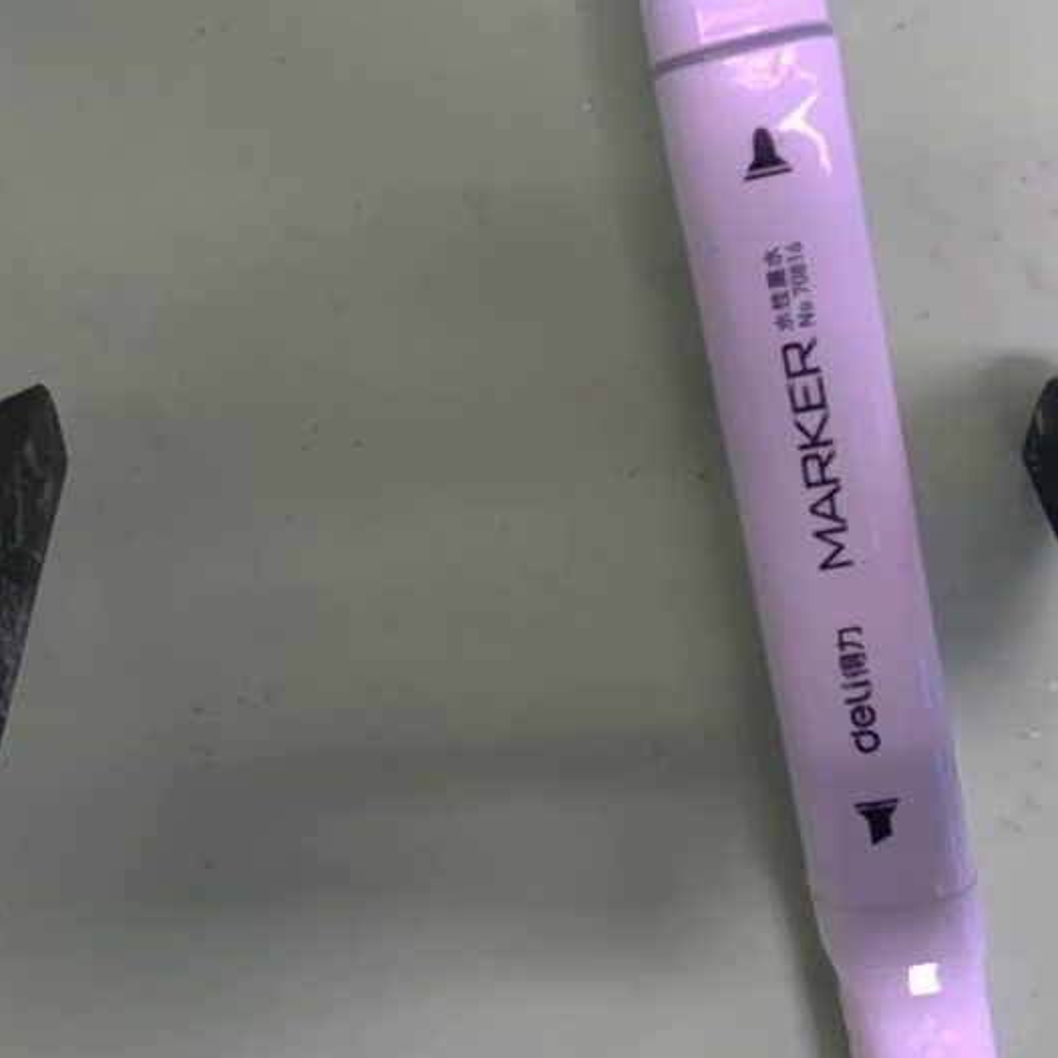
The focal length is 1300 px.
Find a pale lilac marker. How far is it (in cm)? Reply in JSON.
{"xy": [797, 409], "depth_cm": 11.5}
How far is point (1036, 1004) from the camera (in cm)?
13.9
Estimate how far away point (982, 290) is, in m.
0.13
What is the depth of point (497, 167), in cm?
13.0
